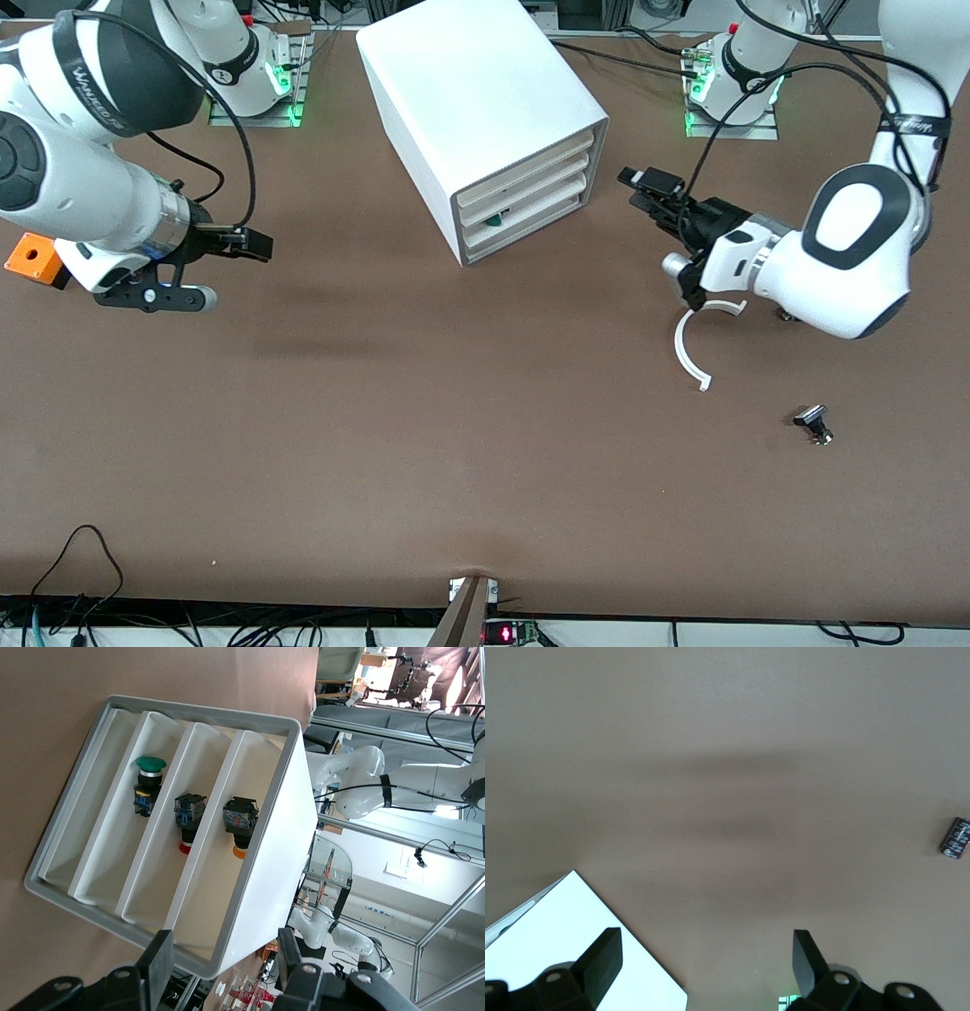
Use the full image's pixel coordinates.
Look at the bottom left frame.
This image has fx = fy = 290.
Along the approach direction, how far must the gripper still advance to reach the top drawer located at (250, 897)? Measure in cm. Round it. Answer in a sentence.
The gripper's remaining advance to be level with the top drawer located at (250, 897) is 15 cm.

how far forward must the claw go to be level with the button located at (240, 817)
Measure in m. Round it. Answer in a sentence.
For the fingertips to be even with the button located at (240, 817), the arm must advance 0.20 m.

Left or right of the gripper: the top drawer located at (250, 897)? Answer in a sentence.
In the photo, the top drawer located at (250, 897) is found to the right of the gripper.

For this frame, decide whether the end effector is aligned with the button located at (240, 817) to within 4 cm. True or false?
false

